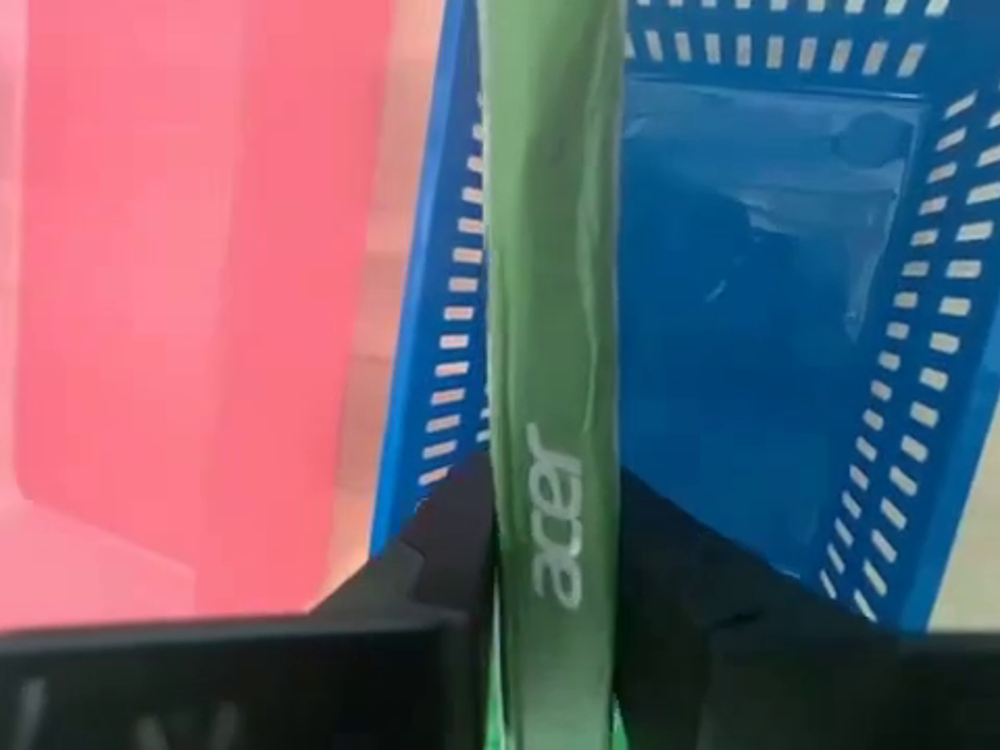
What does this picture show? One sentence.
A wrist-camera view of a gripper with a long green acer-branded item between its jaws, above a blue basket and beside a pink container.
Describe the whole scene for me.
A long green item with "acer" printed on it in pale letters is between the dark gripper jaws at the bottom of the view. Behind it is a blue plastic basket with slotted sides, and a pink container sits to the left. Both rest on a pale surface.
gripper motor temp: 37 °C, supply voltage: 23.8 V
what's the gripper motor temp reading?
37 °C
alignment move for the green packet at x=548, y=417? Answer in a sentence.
The alignment correction needed for the green packet at x=548, y=417 in the gripper frame is 1cm left and 3cm up.
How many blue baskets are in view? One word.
One
